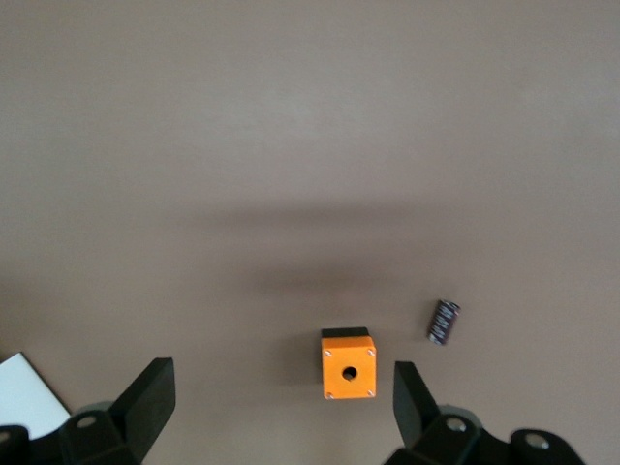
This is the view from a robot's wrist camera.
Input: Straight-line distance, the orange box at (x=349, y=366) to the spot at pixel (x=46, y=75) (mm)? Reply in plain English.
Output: The segment joining the orange box at (x=349, y=366) and the spot at pixel (x=46, y=75) has a length of 567 millimeters.
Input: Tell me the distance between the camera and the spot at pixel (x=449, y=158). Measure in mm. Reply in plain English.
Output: The image puts the spot at pixel (x=449, y=158) at a depth of 522 millimeters.
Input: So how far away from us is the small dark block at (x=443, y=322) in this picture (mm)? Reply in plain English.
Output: Along the camera's viewing axis, the small dark block at (x=443, y=322) is 548 millimeters out.
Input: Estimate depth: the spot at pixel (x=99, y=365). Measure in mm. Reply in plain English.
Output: As far as I can tell, the spot at pixel (x=99, y=365) is 573 millimeters from the camera.
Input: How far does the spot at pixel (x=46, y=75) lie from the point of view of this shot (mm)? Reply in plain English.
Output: From the lens, the spot at pixel (x=46, y=75) is about 487 millimeters away.
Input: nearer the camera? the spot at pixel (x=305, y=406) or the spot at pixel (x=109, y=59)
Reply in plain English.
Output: In the depth comparison of the spot at pixel (x=305, y=406) and the spot at pixel (x=109, y=59), the closer one is the spot at pixel (x=109, y=59).
